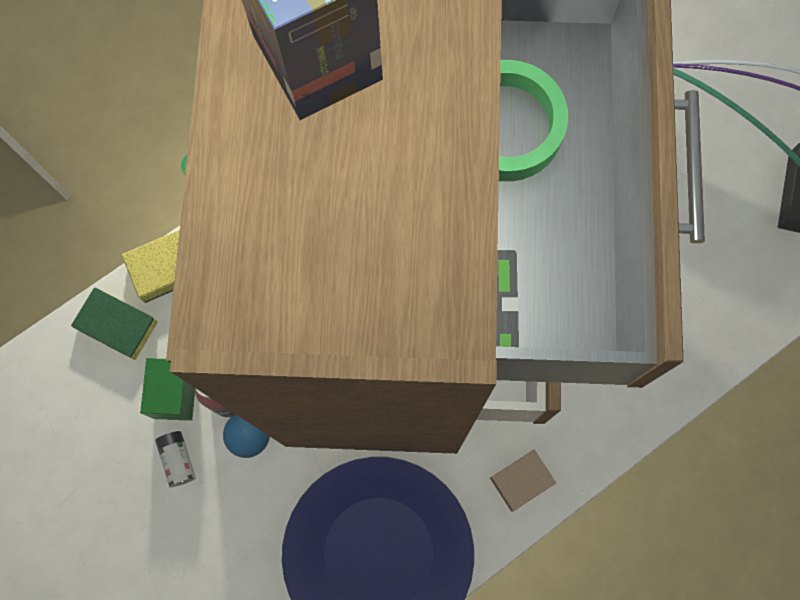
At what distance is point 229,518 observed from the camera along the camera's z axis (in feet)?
3.656

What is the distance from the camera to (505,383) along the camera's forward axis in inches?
39.20

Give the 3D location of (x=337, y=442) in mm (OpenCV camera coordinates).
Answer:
(-71, 163, 1045)

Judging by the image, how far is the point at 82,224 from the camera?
1980mm

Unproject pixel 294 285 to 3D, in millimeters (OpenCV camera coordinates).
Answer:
(-70, -10, 610)

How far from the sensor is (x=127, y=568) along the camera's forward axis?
110.2 centimetres

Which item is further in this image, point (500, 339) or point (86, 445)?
point (86, 445)

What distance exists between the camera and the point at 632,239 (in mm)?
687

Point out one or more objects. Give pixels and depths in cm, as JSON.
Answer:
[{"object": "plate", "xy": [378, 536], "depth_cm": 110.3}, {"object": "ball", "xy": [243, 438], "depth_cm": 108.2}]

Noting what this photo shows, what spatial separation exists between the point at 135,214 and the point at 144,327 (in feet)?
2.950

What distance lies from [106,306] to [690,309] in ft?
2.437

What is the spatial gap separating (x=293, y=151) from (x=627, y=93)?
0.276m

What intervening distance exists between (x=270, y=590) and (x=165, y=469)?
0.192 m

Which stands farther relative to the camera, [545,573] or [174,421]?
[545,573]

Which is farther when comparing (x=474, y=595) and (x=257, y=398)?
(x=474, y=595)

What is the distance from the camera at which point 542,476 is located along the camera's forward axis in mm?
1093

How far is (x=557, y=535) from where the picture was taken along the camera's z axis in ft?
5.926

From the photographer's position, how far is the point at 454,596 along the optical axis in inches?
42.20
